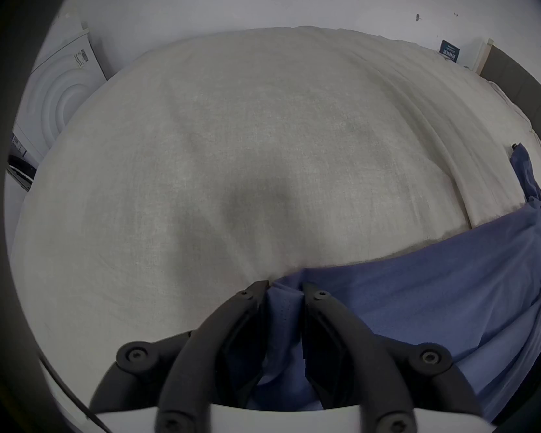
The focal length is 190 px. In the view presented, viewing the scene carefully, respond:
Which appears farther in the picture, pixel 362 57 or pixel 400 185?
pixel 362 57

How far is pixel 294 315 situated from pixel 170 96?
29.0 centimetres

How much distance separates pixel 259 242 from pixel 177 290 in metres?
0.061

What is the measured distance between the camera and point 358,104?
0.521 feet

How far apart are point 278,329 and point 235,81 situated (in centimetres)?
26.1

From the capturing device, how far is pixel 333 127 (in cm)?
14.5

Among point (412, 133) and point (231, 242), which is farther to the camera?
point (412, 133)

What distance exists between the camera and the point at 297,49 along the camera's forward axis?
0.822 feet

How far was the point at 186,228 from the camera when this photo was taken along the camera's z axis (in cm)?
11.8

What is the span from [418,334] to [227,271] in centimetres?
13.6

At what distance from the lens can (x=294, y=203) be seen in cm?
11.8

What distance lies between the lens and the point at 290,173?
5.04 inches

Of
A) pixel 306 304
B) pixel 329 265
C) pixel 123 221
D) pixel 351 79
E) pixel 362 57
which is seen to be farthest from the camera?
pixel 362 57

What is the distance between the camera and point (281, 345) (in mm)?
85

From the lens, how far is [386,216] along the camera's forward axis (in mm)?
109

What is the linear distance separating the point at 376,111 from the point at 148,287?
257 mm

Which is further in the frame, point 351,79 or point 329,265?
point 351,79

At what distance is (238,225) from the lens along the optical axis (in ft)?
0.379

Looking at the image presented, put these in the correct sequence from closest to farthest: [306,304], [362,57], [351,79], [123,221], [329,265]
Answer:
[306,304]
[329,265]
[123,221]
[351,79]
[362,57]

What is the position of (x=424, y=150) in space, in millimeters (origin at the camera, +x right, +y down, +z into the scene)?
(149, -63, 130)

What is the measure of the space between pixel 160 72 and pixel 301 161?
15.29 inches

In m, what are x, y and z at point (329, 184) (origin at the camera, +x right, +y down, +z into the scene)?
(0.041, -0.022, 0.122)

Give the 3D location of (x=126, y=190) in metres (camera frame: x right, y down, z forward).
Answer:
(-0.134, -0.021, 0.137)
